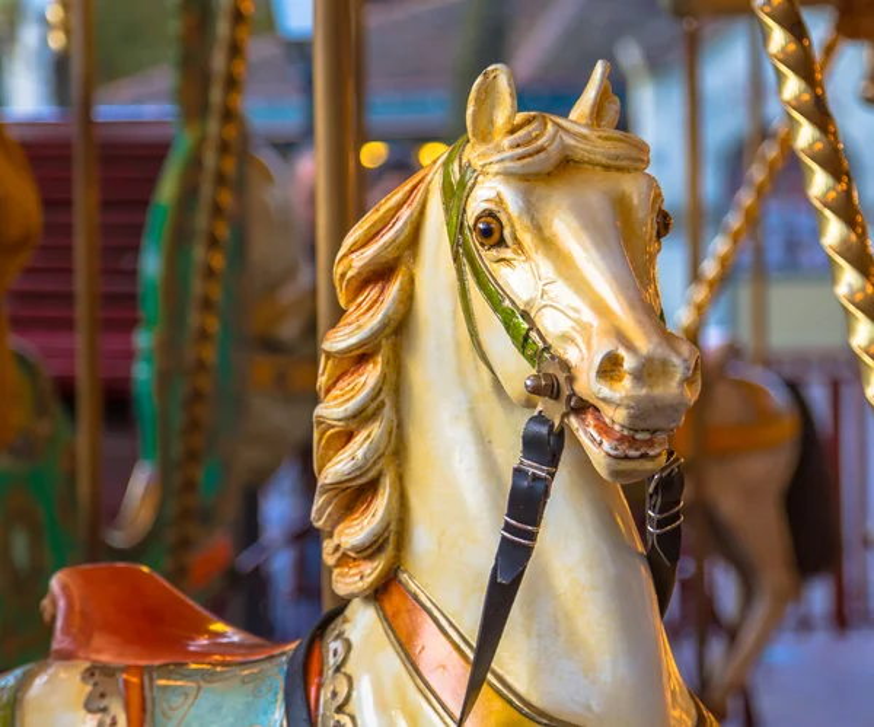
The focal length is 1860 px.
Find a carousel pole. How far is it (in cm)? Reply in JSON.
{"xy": [701, 407], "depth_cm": 412.6}
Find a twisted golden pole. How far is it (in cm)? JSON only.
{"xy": [740, 217], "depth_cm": 321.7}
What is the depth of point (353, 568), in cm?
228.1
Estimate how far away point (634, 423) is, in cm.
197.0
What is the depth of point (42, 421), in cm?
370.7
